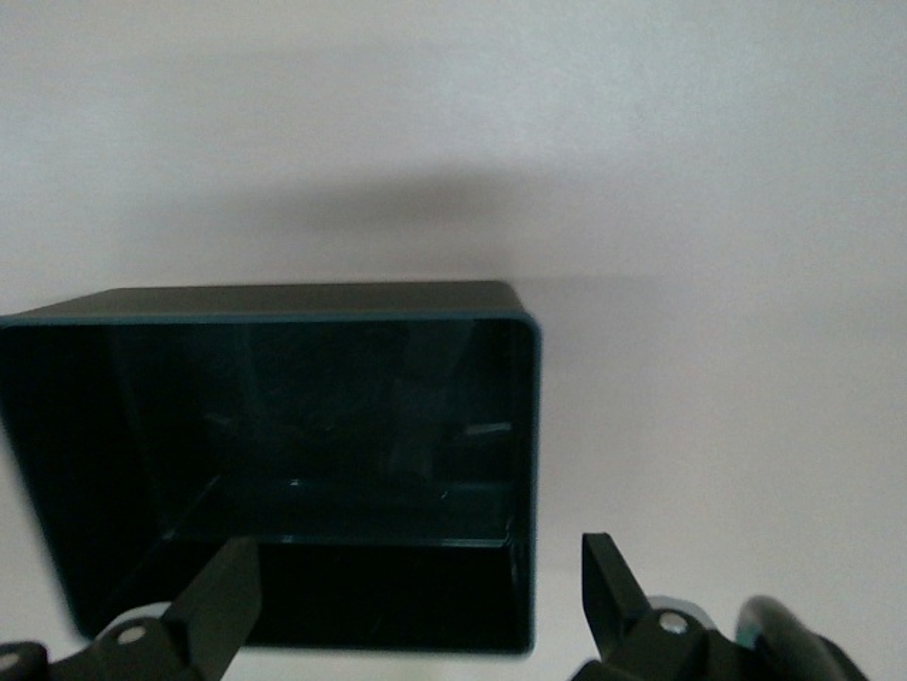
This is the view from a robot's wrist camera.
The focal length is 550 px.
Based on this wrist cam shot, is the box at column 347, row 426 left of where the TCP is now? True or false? true
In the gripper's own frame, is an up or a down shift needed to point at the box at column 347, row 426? down
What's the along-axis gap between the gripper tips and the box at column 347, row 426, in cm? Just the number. 25.6
